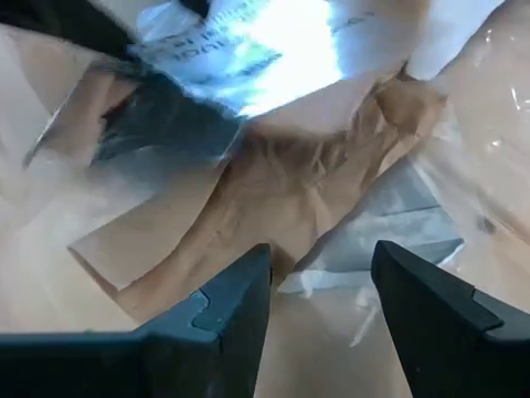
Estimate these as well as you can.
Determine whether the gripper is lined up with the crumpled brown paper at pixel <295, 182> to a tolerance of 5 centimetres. yes
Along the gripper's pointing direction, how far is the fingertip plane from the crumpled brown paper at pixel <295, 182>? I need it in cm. 2.4 centimetres
